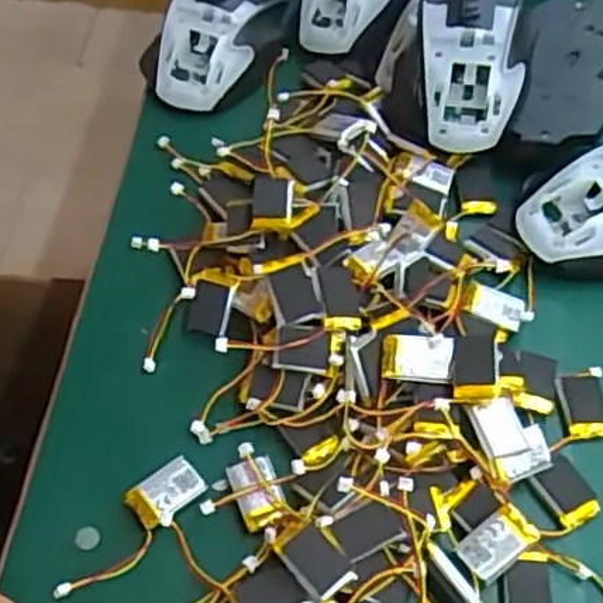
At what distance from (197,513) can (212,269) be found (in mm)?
126

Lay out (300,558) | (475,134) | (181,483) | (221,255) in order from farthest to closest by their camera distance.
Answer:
(475,134) > (221,255) > (181,483) > (300,558)

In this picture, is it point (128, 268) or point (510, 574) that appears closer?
point (510, 574)

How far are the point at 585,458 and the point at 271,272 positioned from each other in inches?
6.76

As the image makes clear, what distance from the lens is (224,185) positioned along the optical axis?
18.33 inches

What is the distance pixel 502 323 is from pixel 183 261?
16.8 centimetres

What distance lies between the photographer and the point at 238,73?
0.52 meters

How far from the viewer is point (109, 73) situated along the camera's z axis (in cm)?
165.3

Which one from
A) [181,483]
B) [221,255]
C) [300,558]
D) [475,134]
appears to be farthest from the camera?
[475,134]

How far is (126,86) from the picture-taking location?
160.1 cm

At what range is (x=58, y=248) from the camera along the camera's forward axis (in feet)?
4.84

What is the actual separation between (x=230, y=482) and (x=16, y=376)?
0.61 meters

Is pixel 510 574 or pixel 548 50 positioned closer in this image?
pixel 510 574

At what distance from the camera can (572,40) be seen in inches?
19.58

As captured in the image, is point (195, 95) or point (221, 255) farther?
point (195, 95)

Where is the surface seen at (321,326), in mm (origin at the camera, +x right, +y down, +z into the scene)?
(9, 12, 383)

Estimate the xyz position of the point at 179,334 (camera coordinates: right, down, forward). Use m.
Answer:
(-0.062, 0.017, 0.414)

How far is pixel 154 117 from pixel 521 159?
8.73 inches

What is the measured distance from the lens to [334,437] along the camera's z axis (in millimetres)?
370

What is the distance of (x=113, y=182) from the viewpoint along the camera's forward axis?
1506mm

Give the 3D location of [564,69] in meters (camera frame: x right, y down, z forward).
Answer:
(0.153, -0.134, 0.495)

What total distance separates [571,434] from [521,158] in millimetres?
173

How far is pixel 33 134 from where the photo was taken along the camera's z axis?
1607mm
